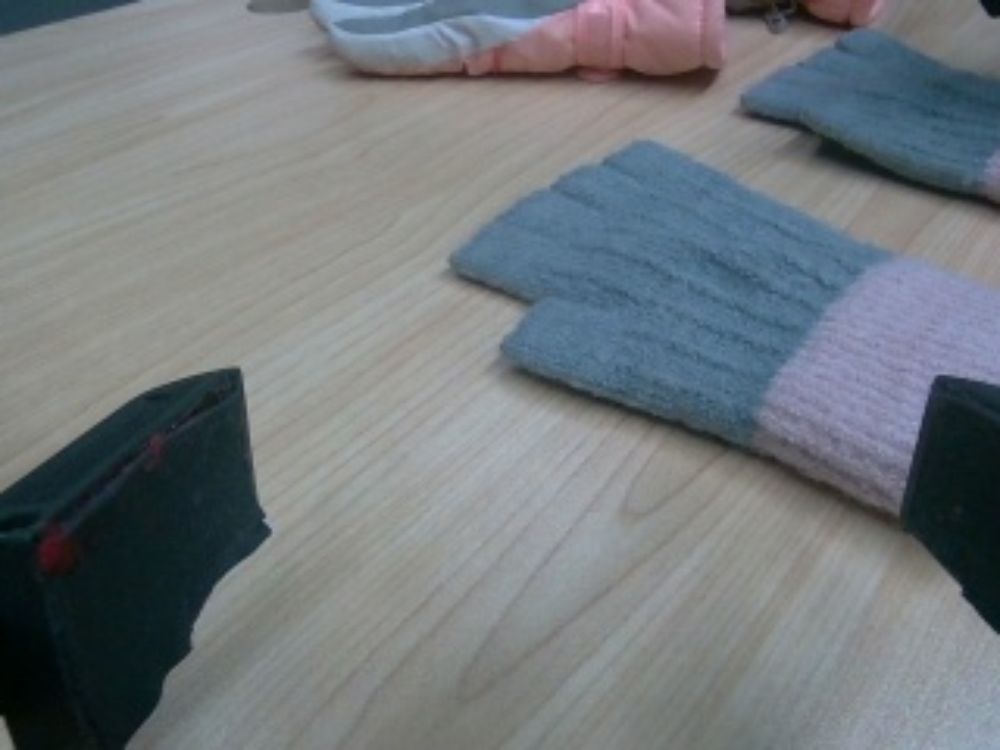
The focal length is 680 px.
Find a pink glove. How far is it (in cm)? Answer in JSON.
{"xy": [660, 39], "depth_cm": 29.4}
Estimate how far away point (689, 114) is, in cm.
29.2
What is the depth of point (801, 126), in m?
0.281
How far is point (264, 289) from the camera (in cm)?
20.9
